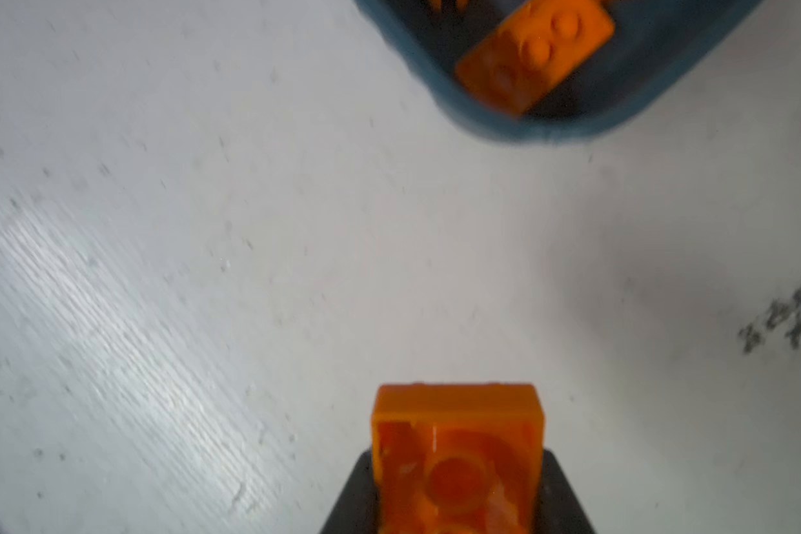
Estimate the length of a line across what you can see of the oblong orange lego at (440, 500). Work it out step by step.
Real size ~ 2.9 cm
Endpoints: (378, 500), (537, 500)
Size in pixels = 537 - 378 = 159 px
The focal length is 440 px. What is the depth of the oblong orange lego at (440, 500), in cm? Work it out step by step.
Depth = focal length * real size / size in pixels = 440 * 2.9 / 159 = 8.0 cm
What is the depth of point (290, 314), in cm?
18.8
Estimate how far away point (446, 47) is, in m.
0.191
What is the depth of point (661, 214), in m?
0.201
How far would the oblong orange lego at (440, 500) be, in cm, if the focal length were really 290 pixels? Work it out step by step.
Depth = focal length * real size / size in pixels = 290 * 2.9 / 159 = 5.3 cm
